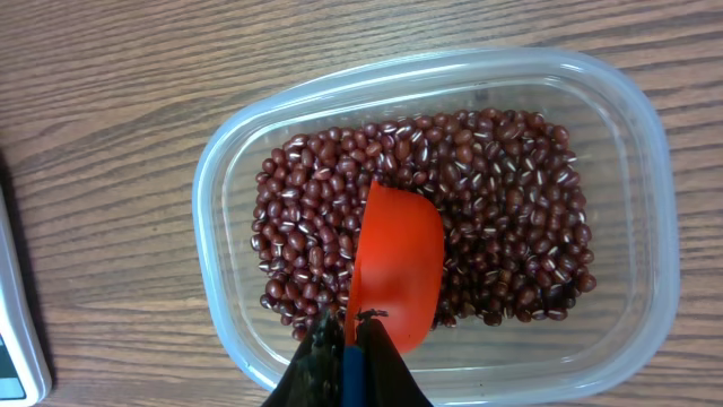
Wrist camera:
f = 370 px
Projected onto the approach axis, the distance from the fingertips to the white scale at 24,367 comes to 10 centimetres.
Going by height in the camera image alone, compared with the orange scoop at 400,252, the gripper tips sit lower.
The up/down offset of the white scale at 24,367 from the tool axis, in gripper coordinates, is 12 centimetres down.
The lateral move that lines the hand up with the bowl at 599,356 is 8 centimetres right.
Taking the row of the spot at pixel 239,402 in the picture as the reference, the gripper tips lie above it.
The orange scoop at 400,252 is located 3 centimetres from the end effector's fingertips.
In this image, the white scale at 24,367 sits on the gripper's left.
